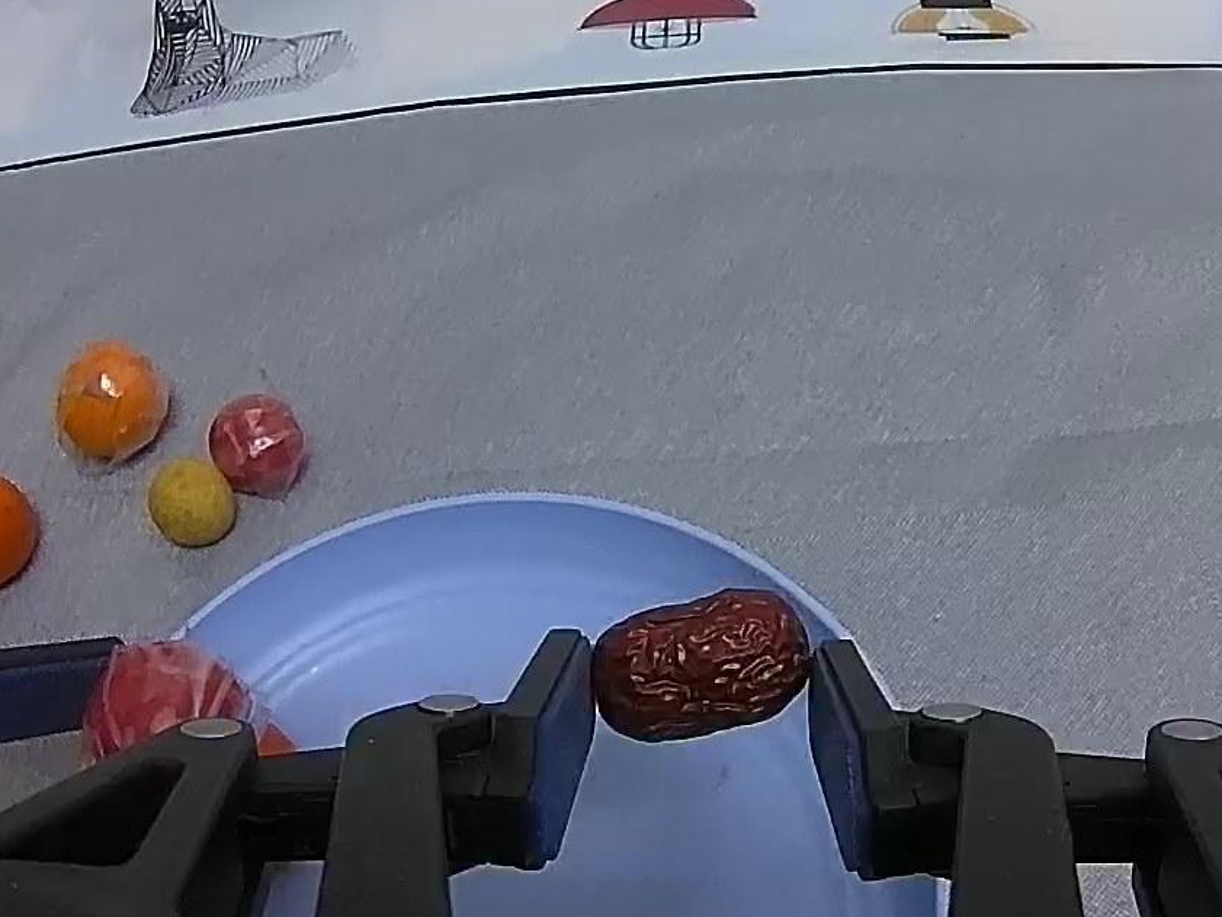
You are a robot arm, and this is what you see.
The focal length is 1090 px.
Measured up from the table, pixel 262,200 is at zero centimetres.
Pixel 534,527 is two centimetres above the table.
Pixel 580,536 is two centimetres above the table.
